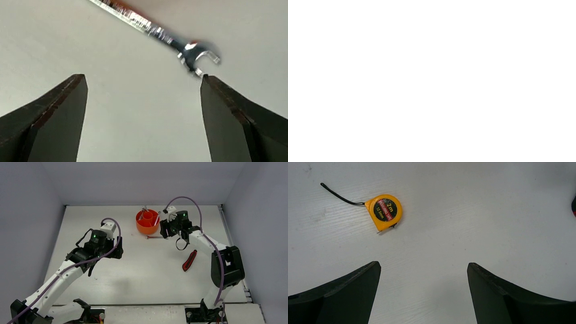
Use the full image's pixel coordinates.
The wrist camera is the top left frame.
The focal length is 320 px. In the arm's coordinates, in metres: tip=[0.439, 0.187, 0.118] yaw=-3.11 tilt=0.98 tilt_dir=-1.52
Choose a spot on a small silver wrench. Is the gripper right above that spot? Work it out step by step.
Small silver wrench: pixel (137, 18)
Spot straight below the gripper: (149, 80)
Offset right in the picture ≈ -0.008 m
Offset up in the picture ≈ 0.049 m
Picture right, in the arm's axes = (cos(yaw), sin(yaw)) = (cos(-3.11), sin(-3.11)) = (-1.000, -0.032)
Picture up, in the arm's axes = (-sin(yaw), cos(yaw)) = (0.032, -1.000)
Move = offset right × picture right + offset up × picture up = -0.008 × (-1.000, -0.032) + 0.049 × (0.032, -1.000) = (0.010, -0.049) m
New position = tip + move = (0.439, 0.187) + (0.010, -0.049) = (0.449, 0.138) m
Distance to move = √(0.010² + (-0.049)²) = 0.050 m
Lined up (within 0.02 m)? 0.050 ≥ 0.02, so no
